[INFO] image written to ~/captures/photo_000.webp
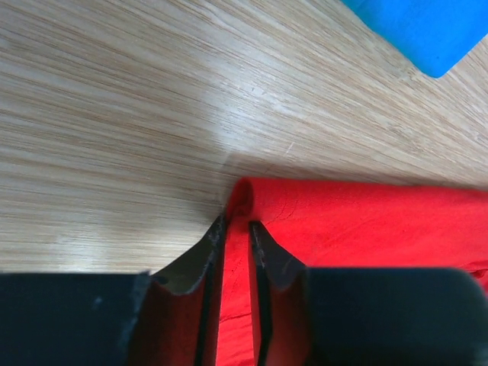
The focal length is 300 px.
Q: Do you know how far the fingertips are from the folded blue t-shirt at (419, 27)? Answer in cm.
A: 10.7cm
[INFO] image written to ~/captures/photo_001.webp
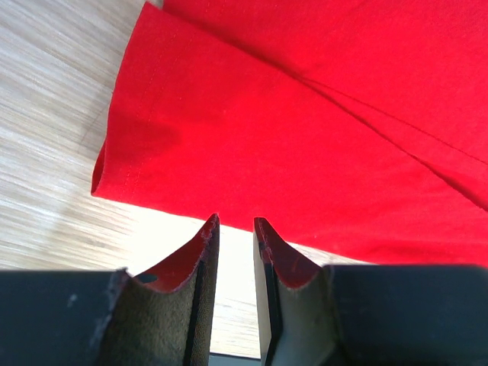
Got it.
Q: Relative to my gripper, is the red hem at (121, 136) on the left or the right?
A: left
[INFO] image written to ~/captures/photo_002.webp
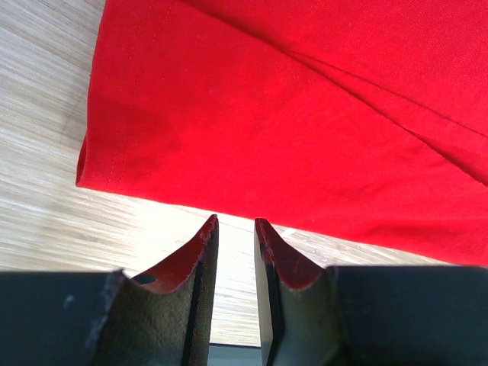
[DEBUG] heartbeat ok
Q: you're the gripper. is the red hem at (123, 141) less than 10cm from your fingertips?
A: yes
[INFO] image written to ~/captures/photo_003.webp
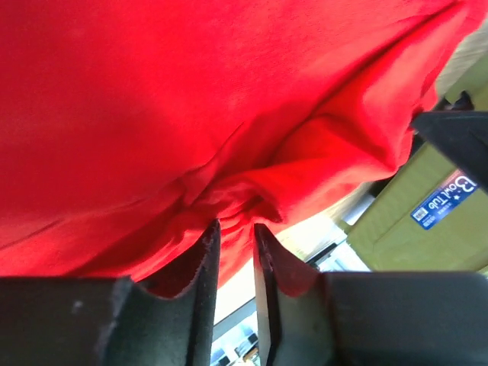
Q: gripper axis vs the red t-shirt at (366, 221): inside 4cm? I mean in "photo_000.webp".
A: no
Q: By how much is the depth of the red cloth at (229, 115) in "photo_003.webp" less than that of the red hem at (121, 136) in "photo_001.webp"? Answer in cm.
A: 3.8cm
